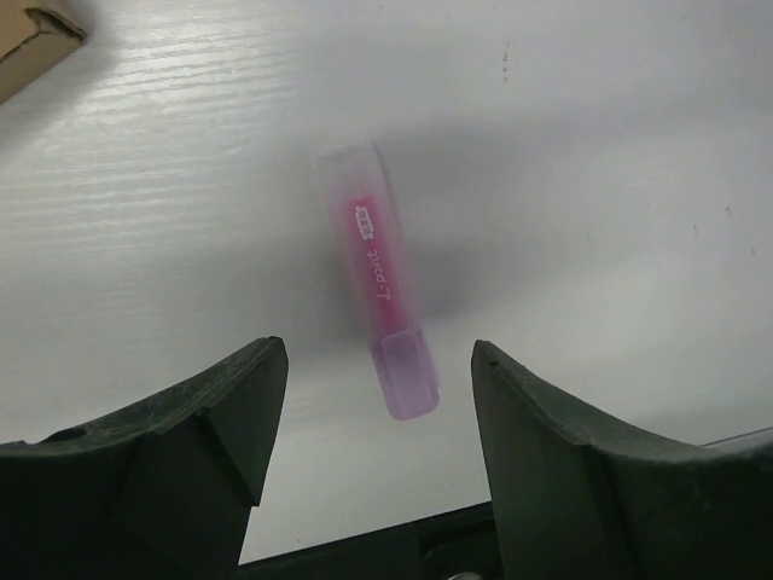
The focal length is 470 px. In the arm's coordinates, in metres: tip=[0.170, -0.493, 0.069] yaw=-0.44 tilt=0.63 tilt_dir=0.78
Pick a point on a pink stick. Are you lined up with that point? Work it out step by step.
Pink stick: at (372, 272)
Going straight down, the gripper lands at: (352, 298)
Gap right in the image ≈ 0.006 m
Gap up in the image ≈ 0.013 m
Image right, in the arm's axes = (cos(yaw), sin(yaw)) = (cos(-0.44), sin(-0.44)) = (0.905, -0.426)
Image up, in the arm's axes = (-sin(yaw), cos(yaw)) = (0.426, 0.905)
Move = gap right · image right + gap up · image up = 0.006 · (0.905, -0.426) + 0.013 · (0.426, 0.905) = (0.011, 0.009) m
New position = tip + move = (0.170, -0.493) + (0.011, 0.009) = (0.181, -0.484) m
Length of the move = √(0.011² + 0.009²) = 0.014 m
Lined up (within 0.02 m)? 0.014 < 0.02, so yes
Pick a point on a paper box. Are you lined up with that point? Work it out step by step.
Paper box: at (30, 48)
Going straight down, the gripper lands at: (352, 298)
Gap right in the image ≈ -0.092 m
Gap up in the image ≈ 0.086 m
Image right, in the arm's axes = (cos(yaw), sin(yaw)) = (cos(-0.44), sin(-0.44)) = (0.905, -0.426)
Image up, in the arm's axes = (-sin(yaw), cos(yaw)) = (0.426, 0.905)
Move = gap right · image right + gap up · image up = -0.092 · (0.905, -0.426) + 0.086 · (0.426, 0.905) = (-0.047, 0.117) m
New position = tip + move = (0.170, -0.493) + (-0.047, 0.117) = (0.123, -0.376) m
Length of the move = √((-0.047)² + 0.117²) = 0.126 m
Lined up (within 0.02 m)? 0.126 ≥ 0.02, so no
